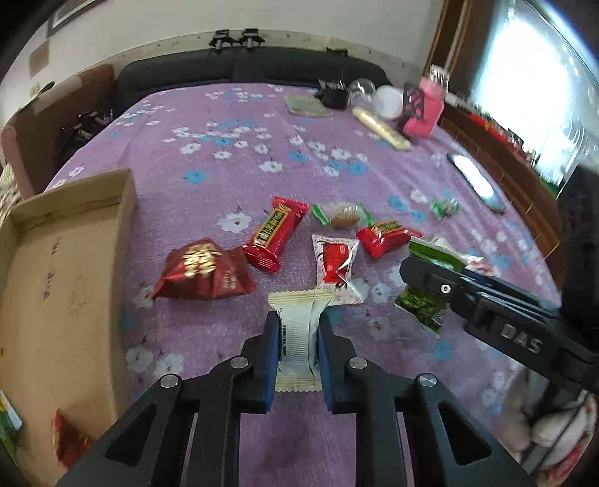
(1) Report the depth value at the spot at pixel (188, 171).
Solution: 223 mm
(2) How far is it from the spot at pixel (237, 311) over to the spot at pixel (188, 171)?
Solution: 173 mm
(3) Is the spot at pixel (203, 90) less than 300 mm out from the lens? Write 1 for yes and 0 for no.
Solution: 0
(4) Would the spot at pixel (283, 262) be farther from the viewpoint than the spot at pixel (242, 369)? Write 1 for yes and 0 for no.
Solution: 1
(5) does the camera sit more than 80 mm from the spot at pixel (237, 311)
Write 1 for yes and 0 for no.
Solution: 1
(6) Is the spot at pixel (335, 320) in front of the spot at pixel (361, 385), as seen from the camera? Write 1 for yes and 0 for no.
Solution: 0
